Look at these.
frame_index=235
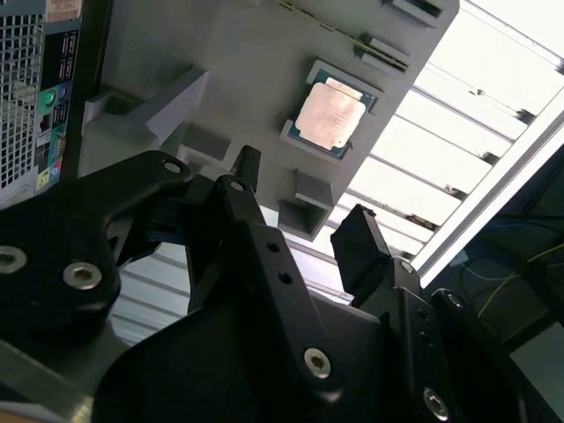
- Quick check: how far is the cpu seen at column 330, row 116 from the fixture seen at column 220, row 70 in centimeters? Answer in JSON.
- {"value_cm": 8.9}
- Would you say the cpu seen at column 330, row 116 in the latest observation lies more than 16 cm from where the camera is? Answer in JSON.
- {"value": true}
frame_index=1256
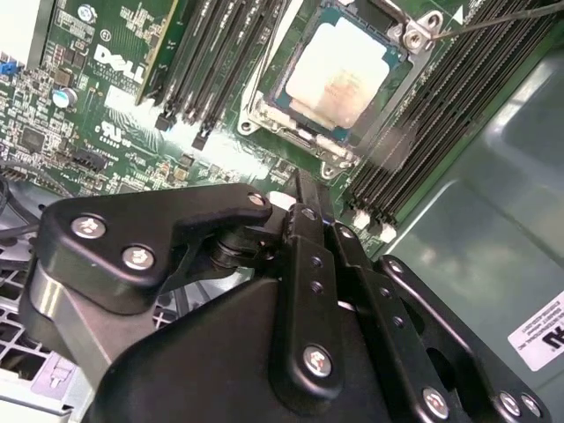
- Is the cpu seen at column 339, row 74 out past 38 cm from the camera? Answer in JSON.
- {"value": false}
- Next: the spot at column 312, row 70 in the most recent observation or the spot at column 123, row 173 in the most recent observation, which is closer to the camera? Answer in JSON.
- {"value": "spot at column 312, row 70 in the most recent observation"}
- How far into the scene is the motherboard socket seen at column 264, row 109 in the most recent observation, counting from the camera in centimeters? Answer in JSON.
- {"value_cm": 19.0}
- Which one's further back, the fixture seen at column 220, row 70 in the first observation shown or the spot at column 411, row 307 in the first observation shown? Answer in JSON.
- {"value": "fixture seen at column 220, row 70 in the first observation shown"}
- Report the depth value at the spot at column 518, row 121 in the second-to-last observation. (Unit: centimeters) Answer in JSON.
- {"value_cm": 27.8}
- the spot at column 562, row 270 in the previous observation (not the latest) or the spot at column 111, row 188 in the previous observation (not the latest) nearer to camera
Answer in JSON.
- {"value": "spot at column 111, row 188 in the previous observation (not the latest)"}
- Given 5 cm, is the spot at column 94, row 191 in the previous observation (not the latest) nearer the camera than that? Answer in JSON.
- {"value": false}
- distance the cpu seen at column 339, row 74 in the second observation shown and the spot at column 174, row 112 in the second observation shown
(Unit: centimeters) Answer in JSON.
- {"value_cm": 8.8}
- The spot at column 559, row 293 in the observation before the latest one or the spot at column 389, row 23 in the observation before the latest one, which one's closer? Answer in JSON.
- {"value": "spot at column 389, row 23 in the observation before the latest one"}
